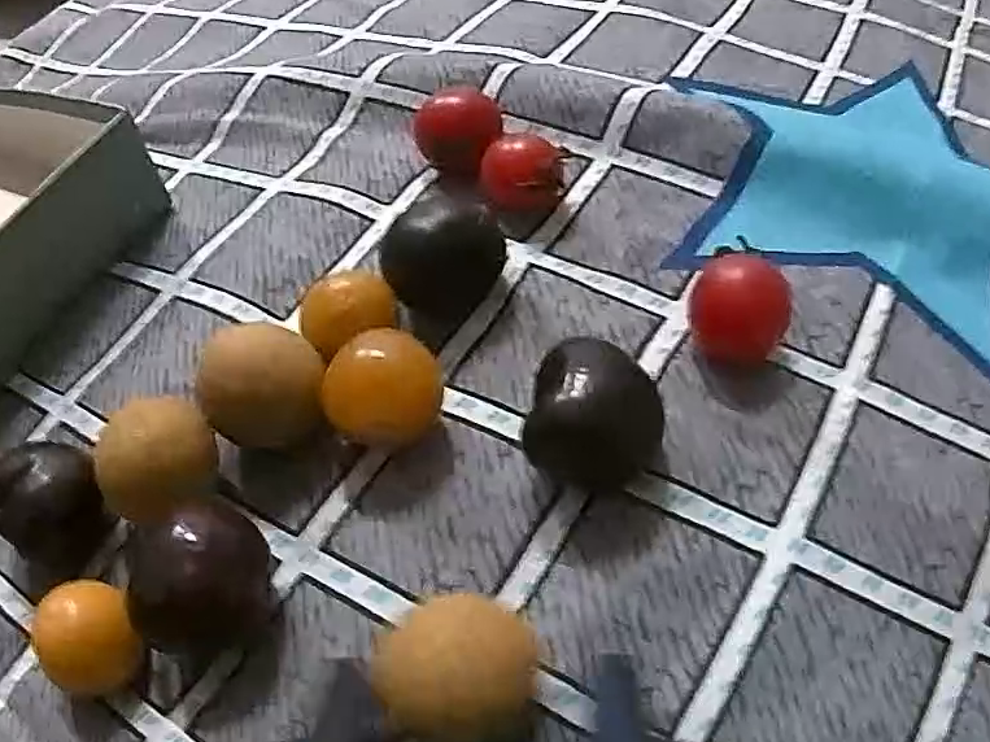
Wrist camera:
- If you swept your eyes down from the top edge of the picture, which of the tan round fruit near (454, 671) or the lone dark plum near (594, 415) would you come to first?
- The lone dark plum.
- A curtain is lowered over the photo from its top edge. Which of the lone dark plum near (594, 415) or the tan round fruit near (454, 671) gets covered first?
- The lone dark plum.
